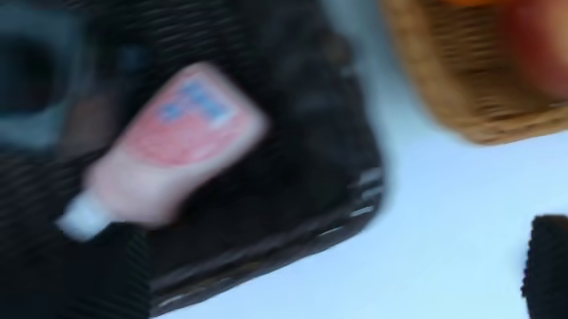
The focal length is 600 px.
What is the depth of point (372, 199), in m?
0.255
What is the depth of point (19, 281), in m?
0.327
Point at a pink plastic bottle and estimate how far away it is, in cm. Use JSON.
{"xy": [198, 127], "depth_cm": 29.0}
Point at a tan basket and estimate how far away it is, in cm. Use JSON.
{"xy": [458, 66], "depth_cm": 35.7}
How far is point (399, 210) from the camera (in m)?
0.357
